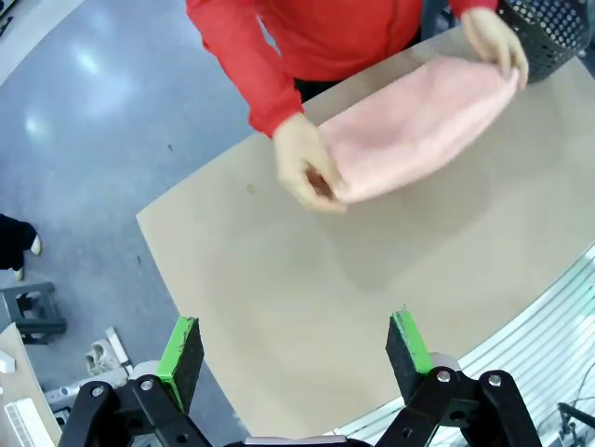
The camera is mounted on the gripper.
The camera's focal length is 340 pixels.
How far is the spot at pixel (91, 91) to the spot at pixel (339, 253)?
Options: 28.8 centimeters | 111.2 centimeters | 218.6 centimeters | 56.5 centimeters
218.6 centimeters
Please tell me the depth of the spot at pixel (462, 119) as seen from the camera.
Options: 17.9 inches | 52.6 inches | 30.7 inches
17.9 inches
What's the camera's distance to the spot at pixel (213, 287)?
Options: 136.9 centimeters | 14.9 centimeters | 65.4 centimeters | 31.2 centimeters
65.4 centimeters
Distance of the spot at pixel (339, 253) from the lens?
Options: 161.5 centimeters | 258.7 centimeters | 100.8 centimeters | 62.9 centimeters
62.9 centimeters
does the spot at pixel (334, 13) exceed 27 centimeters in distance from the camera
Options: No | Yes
Yes
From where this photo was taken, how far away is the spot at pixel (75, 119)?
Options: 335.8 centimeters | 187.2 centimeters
187.2 centimeters
